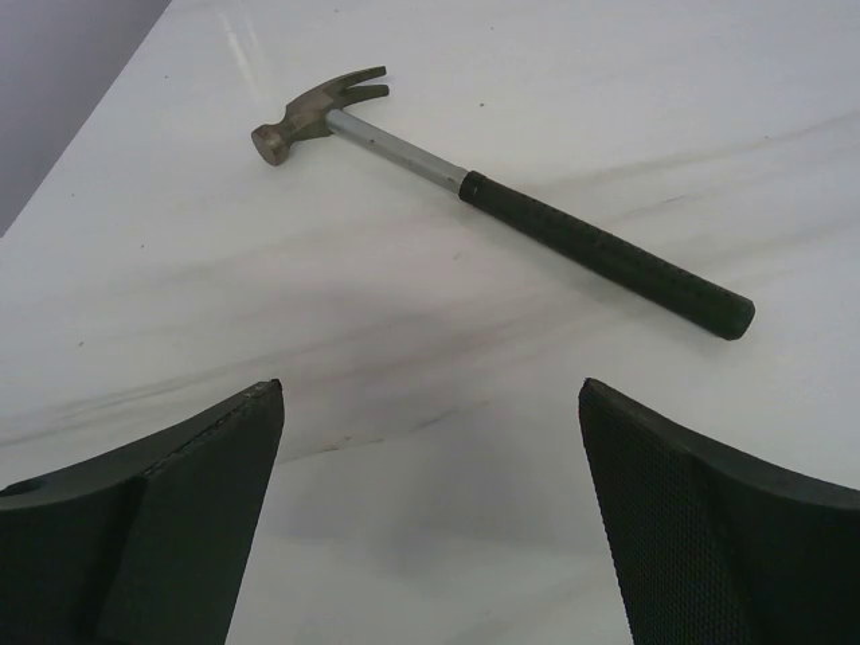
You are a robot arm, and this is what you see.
left/right distance from the fingertips to the hammer
A rough figure will do. Write numbers in words. -> Left five centimetres.
How much further along its pointing direction must the tool tip go to reach the level of the hammer? A rough figure will do. Write numbers in words. -> Eighteen centimetres.
